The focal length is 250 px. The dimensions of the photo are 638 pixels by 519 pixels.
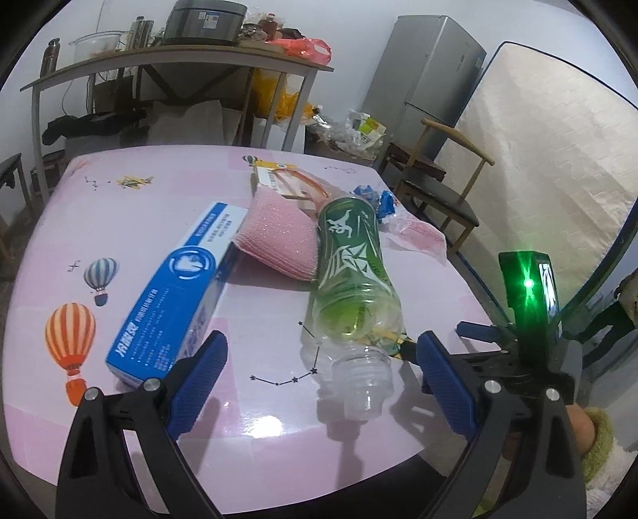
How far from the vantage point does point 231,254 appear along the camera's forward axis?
0.216 m

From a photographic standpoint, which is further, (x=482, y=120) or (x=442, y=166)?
(x=442, y=166)

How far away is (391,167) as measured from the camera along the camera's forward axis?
4.881 ft

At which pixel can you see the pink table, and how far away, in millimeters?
(120, 192), 260 millimeters

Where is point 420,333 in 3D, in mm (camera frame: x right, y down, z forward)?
(109, 71, 245)

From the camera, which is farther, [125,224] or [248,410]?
[125,224]

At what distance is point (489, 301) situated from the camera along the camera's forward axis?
48.58 inches

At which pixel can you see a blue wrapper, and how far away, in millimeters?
[383, 200], 362 millimeters

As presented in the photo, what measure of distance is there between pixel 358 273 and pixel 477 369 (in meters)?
0.114

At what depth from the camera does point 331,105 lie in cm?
181.9

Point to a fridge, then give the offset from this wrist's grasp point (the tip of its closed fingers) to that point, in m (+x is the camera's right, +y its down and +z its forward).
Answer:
(423, 80), offset (0.736, -1.369, 1.114)

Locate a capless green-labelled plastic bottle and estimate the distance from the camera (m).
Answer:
[351, 276], 0.182 m

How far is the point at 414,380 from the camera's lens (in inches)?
7.82

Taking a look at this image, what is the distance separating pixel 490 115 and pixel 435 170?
2.298ft

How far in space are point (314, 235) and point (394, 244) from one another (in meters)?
0.159

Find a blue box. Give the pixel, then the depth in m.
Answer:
(180, 296), 0.151 m

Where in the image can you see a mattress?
(538,180)

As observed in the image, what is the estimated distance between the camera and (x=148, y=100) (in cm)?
100.5

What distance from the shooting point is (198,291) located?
0.160 m

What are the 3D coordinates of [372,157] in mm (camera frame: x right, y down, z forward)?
(356, -748, 1518)

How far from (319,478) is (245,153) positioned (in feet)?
1.705

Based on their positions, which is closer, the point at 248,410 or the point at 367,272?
the point at 248,410

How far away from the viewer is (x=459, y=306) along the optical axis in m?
0.306
